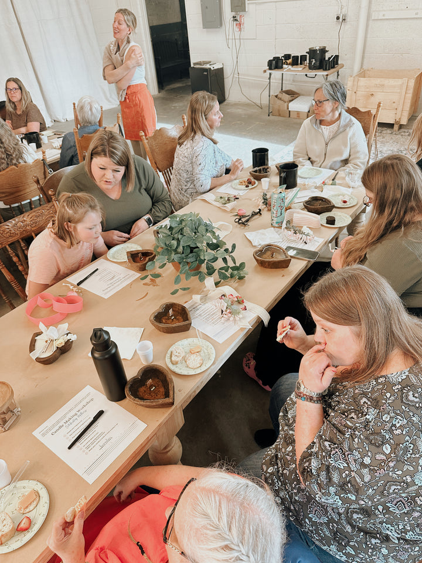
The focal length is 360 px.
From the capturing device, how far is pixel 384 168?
154 centimetres

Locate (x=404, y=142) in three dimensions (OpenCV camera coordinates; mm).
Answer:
(2497, -1795, 4664)

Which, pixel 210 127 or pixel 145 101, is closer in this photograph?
pixel 210 127

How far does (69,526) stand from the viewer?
3.02 feet

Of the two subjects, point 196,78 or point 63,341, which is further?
point 196,78

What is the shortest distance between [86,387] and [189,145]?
6.15 feet

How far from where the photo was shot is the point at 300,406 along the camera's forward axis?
102cm

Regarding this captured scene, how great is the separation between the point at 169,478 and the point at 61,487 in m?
0.33

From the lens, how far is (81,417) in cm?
113

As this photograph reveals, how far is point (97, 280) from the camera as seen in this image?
171 cm

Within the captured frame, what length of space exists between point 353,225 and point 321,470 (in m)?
2.09

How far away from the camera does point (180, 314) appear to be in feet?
4.75

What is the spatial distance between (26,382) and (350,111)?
3.19 meters

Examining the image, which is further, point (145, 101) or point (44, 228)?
point (145, 101)

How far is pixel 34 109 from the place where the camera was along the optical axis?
387 cm

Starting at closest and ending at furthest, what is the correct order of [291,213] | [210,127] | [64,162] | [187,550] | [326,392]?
1. [187,550]
2. [326,392]
3. [291,213]
4. [210,127]
5. [64,162]

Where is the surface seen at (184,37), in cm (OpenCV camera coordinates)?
(-62, -579, 858)

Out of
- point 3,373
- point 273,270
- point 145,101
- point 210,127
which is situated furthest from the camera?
point 145,101

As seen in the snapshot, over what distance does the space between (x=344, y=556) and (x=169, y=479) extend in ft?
1.77

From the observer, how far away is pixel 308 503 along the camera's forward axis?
40.3 inches

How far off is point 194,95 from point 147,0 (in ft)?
23.3

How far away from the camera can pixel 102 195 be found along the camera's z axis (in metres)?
2.16

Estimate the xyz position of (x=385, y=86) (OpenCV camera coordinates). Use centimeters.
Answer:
(230, -257, 478)
